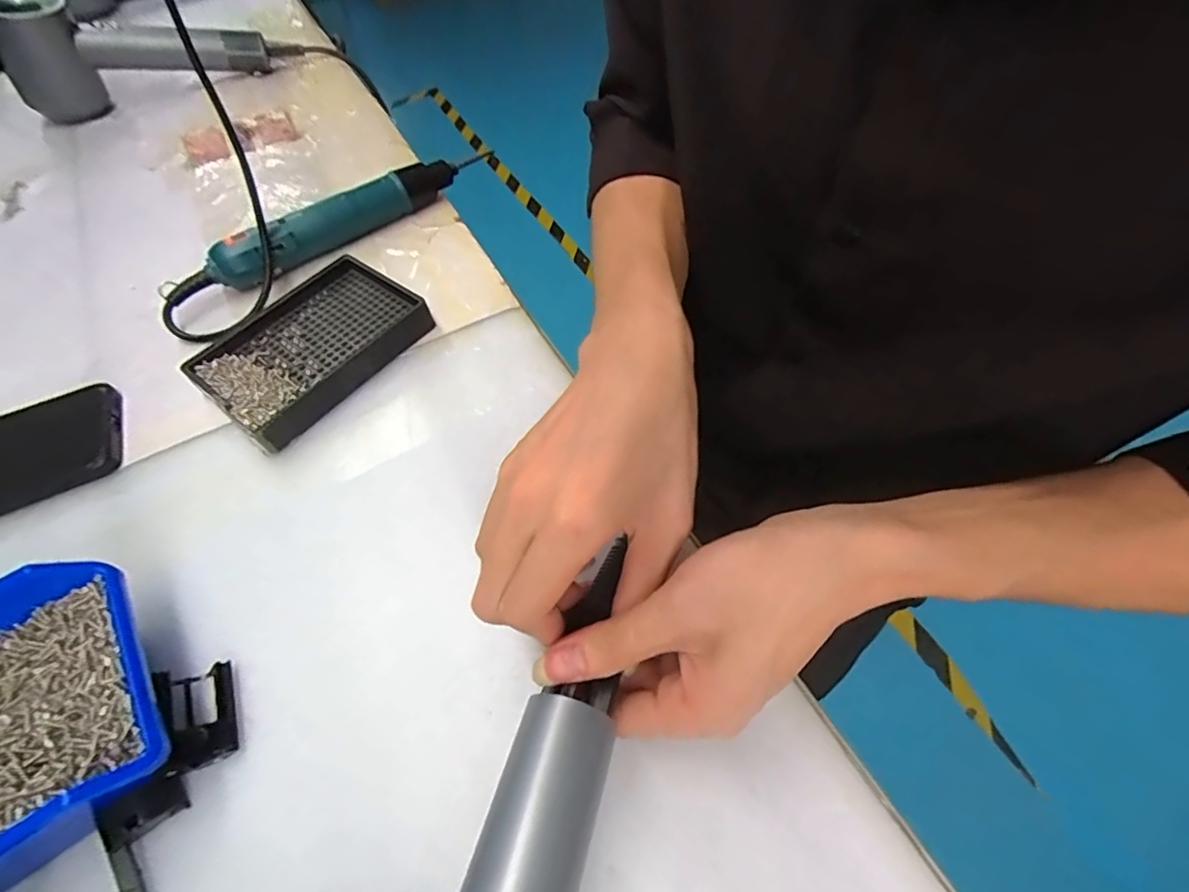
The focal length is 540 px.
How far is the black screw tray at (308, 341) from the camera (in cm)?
37.1
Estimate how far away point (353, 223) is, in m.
0.432
